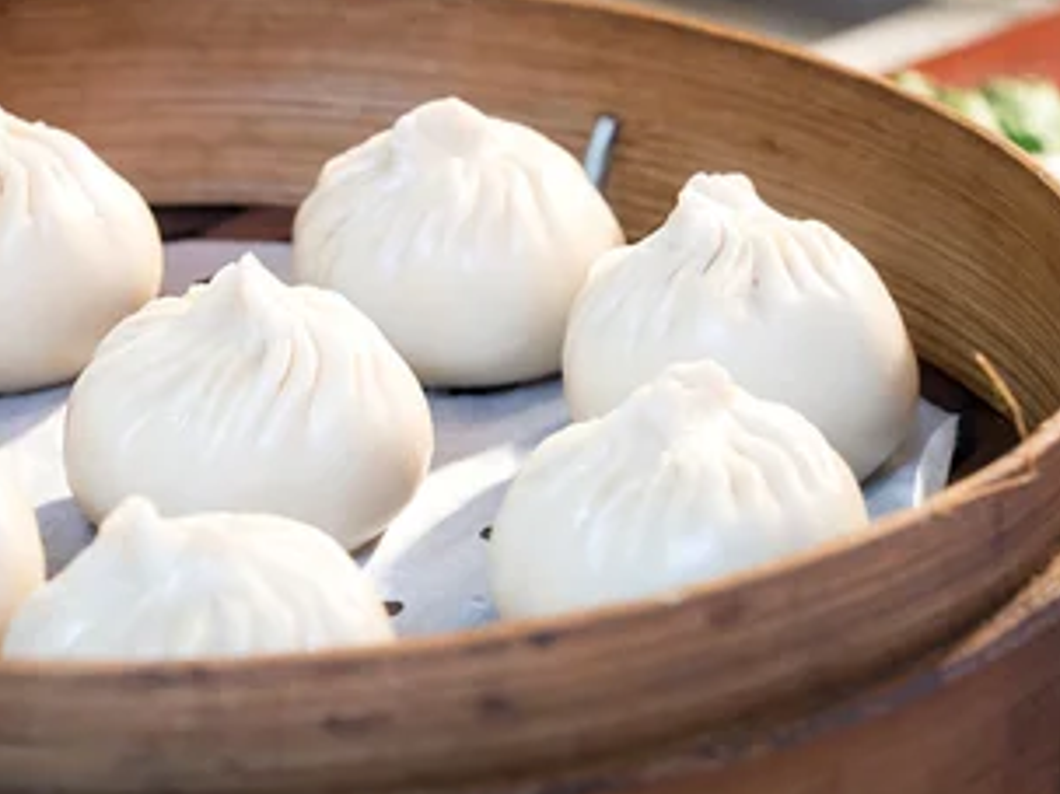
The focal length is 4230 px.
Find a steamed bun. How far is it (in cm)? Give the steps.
Position in the image: (201, 592)
Edges: (22, 606), (369, 582)
Size in the image = sqrt((369 - 22)**2 + (606 - 582)**2) = 348 px
Real size ~ 5.0 cm
Distance from the camera = focal length * real size / size in the image = 4230 * 5.0 / 348 = 60.8 cm
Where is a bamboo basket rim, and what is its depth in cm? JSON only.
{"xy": [236, 669], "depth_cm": 55.8}
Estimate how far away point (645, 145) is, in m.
0.793
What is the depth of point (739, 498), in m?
0.632
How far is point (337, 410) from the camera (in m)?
0.682
